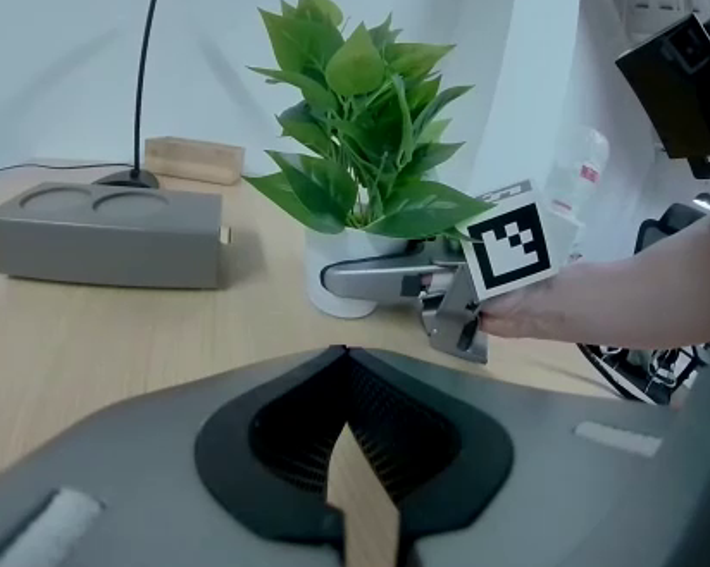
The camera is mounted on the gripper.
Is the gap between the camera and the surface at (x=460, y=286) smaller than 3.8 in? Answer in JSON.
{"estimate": false}
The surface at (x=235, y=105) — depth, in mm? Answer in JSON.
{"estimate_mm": 538}
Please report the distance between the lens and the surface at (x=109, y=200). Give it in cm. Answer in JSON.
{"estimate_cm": 19}
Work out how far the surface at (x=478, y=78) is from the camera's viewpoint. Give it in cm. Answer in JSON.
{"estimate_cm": 63}
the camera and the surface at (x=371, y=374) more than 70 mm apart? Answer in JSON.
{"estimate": true}
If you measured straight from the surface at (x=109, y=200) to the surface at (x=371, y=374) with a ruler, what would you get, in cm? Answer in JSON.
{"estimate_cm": 30}
